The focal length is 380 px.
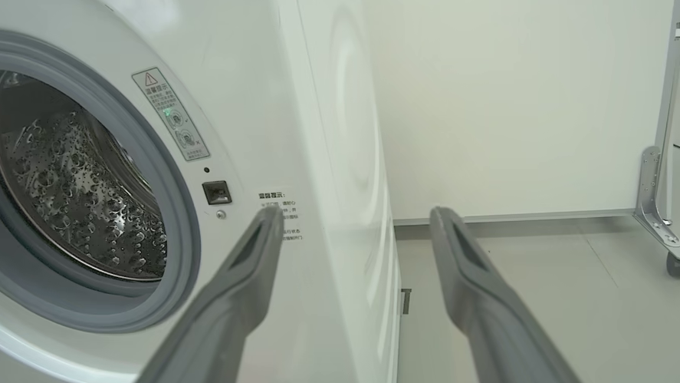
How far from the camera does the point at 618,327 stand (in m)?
0.713

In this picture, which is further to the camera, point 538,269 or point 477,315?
point 538,269

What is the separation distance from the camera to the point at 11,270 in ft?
1.479

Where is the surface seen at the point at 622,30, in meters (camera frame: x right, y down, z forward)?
(0.584, -0.336, 0.784)

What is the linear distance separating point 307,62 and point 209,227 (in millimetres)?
178

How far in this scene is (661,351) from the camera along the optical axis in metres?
0.647

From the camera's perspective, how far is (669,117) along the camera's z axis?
2.723ft

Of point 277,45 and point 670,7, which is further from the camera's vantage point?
point 670,7

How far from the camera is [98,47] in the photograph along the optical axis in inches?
11.87

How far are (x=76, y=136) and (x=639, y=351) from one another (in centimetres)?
114.1

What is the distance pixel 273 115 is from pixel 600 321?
2.601 ft

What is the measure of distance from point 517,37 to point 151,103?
779 millimetres

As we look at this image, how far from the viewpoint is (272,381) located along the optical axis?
410 mm

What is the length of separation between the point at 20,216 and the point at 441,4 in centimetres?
84.5

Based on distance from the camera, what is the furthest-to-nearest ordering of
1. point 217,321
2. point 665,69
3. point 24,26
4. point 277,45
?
point 665,69, point 24,26, point 277,45, point 217,321

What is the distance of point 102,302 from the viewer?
18.23 inches

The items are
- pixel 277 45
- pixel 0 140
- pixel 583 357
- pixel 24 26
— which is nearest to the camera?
pixel 277 45

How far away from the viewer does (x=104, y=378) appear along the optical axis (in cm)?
47.0

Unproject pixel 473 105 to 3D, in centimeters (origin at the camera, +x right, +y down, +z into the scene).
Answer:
(30.6, -20.2, 89.1)

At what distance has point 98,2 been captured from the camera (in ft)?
0.918

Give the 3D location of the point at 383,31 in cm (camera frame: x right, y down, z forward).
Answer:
(9.2, -35.6, 85.6)

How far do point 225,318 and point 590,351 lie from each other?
823 millimetres

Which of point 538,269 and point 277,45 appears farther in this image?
point 538,269
